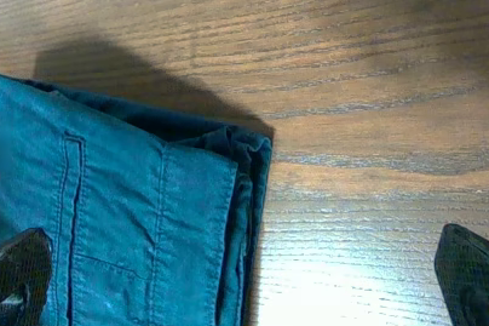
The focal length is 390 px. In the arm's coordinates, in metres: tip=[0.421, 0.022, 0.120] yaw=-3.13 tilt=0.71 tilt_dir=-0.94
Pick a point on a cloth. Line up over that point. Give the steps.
Cloth: pixel (137, 178)
Going straight down, the gripper lands at: (348, 208)
Error right in the picture ≈ -0.107 m
Error up in the picture ≈ 0.014 m
Picture right, in the arm's axes = (cos(yaw), sin(yaw)) = (cos(-3.13), sin(-3.13)) = (-1.000, -0.012)
Picture up, in the arm's axes = (-sin(yaw), cos(yaw)) = (0.012, -1.000)
Move = error right · picture right + error up · picture up = -0.107 · (-1.000, -0.012) + 0.014 · (0.012, -1.000) = (0.107, -0.013) m
Target = tip + move = (0.421, 0.022) + (0.107, -0.013) = (0.528, 0.009) m
Distance to move = √(0.107² + (-0.013)²) = 0.108 m
Lined up already (within 0.02 m)? 0.108 ≥ 0.02, so no
